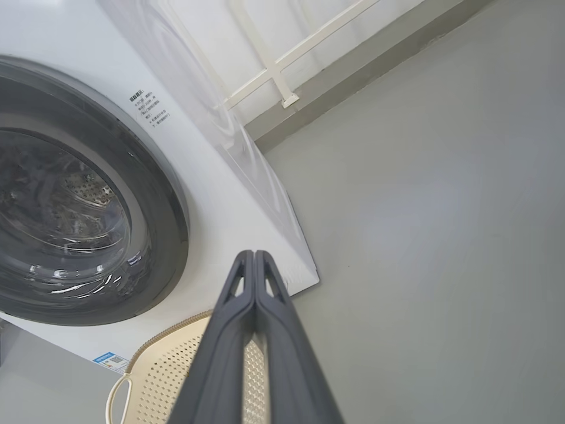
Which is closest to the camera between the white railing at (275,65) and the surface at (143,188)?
The surface at (143,188)
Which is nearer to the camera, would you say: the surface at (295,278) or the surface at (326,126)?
The surface at (295,278)
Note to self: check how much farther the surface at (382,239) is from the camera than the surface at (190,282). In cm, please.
8.5 centimetres
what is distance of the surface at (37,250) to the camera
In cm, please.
47.2 centimetres
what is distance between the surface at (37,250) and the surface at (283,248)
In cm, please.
45.3 centimetres
